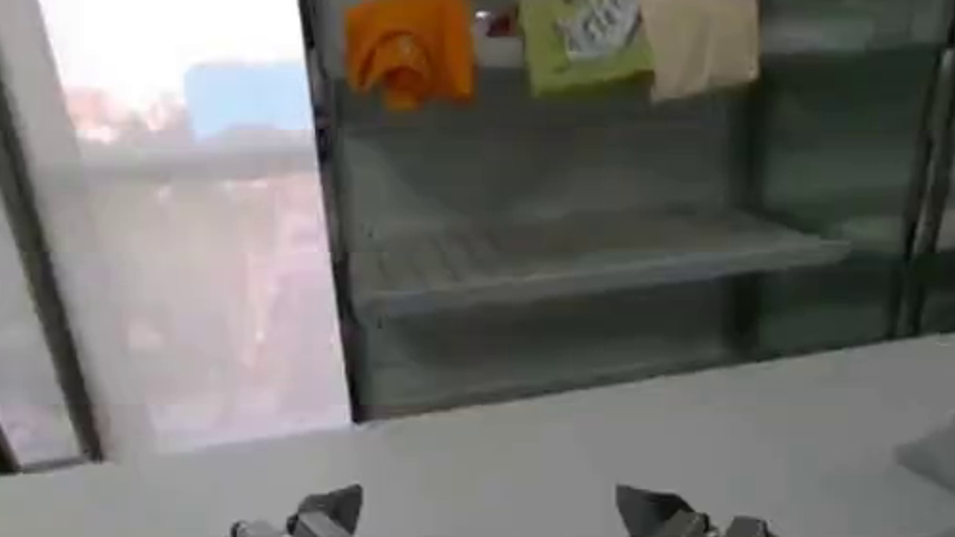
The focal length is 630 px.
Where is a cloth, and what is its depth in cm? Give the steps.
Position in the image: (405, 29)
Edges: (348, 51), (472, 51)
Size in pixels = 472 − 348 = 124 px
Actual size ≈ 17.7 cm
Depth = focal length × actual size ÷ size in pixels = 630 × 17.7 ÷ 124 = 89.9 cm
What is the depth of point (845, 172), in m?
1.312
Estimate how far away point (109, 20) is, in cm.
132.8
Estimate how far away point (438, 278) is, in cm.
106.6
